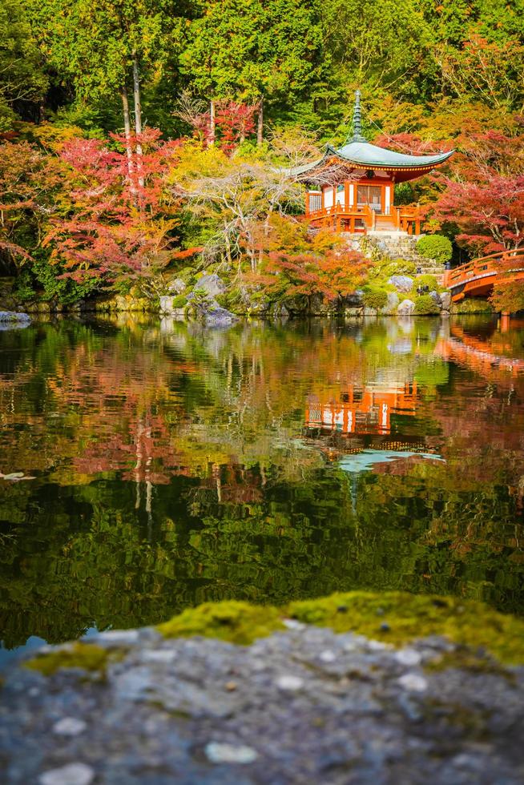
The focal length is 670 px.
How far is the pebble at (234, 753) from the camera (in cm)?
138.9
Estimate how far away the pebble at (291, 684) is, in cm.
164.6
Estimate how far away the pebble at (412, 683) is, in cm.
165.5
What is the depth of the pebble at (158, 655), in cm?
174.5
